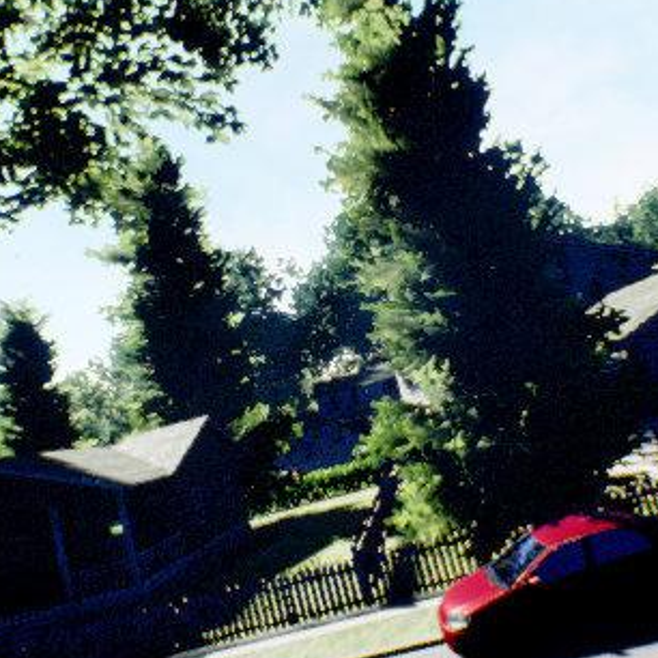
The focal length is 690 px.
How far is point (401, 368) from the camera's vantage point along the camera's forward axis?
60.2 feet

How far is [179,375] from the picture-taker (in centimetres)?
3958

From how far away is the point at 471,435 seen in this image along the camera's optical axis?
15.4m

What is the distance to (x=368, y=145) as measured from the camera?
1636cm

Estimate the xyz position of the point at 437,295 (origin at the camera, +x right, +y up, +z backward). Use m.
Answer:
(2.50, 0.79, -15.91)

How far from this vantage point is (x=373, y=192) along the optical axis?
19.4 meters

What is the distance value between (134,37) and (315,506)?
1631 inches

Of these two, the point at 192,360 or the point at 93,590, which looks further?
the point at 192,360

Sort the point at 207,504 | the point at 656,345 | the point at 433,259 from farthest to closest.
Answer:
1. the point at 207,504
2. the point at 656,345
3. the point at 433,259

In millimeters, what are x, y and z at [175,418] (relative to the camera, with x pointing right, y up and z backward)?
(-8995, -5163, -40225)

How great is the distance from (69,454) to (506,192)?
22.3 meters

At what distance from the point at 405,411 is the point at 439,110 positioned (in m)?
7.80

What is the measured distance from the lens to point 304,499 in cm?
4963

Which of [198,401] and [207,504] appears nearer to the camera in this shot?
[207,504]

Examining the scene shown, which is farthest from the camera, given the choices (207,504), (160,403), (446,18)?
(160,403)

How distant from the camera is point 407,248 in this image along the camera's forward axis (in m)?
16.7

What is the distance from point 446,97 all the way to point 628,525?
10.3 metres

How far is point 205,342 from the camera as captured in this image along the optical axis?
134 feet

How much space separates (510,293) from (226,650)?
35.5 ft

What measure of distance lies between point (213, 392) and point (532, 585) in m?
32.5

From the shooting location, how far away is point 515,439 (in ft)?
47.9

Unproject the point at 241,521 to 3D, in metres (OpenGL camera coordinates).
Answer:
(-4.64, -10.18, -36.74)

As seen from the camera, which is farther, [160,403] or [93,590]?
[160,403]
